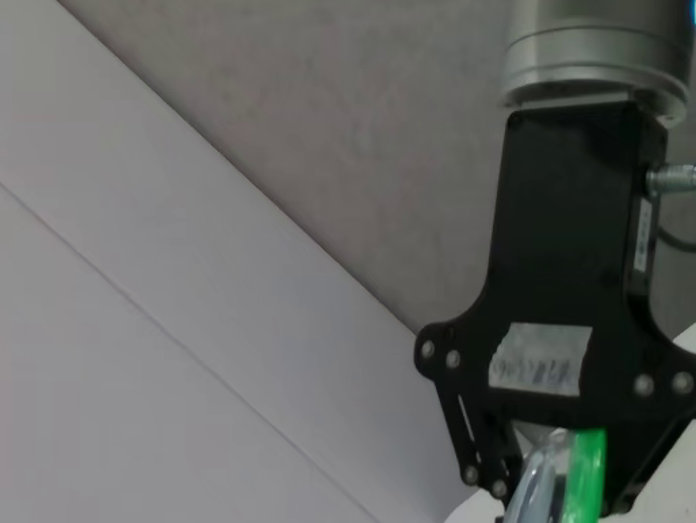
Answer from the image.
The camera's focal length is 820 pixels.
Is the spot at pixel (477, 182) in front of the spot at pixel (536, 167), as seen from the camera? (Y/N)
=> N
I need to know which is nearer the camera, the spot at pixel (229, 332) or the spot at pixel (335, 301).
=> the spot at pixel (229, 332)
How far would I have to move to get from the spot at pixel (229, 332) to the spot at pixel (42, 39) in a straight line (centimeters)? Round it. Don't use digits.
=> thirty-five centimetres
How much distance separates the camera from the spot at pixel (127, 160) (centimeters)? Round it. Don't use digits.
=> eighty centimetres
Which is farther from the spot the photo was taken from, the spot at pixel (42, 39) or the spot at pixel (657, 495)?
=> the spot at pixel (42, 39)
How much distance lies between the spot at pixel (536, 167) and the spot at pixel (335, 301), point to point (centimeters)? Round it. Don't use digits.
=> sixty-seven centimetres
